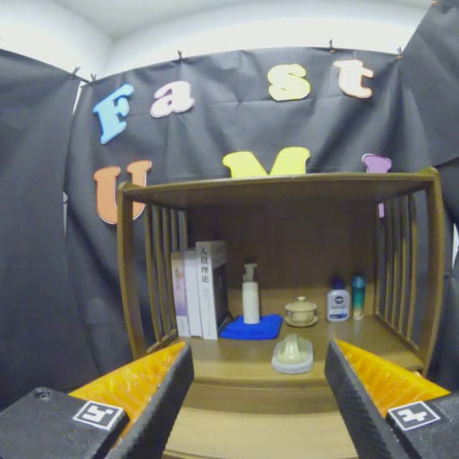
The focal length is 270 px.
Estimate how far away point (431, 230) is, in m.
0.42
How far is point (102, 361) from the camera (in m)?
1.04
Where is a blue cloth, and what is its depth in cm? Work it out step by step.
Pixel: (263, 331)
Opposite edges: (224, 327), (280, 327)
Span in pixels = 280 - 224 = 56 px
Real span ≈ 13.6 cm
Distance = focal length · real span / span in pixels = 270 · 13.6 / 56 = 65.6 cm
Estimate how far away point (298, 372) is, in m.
0.42
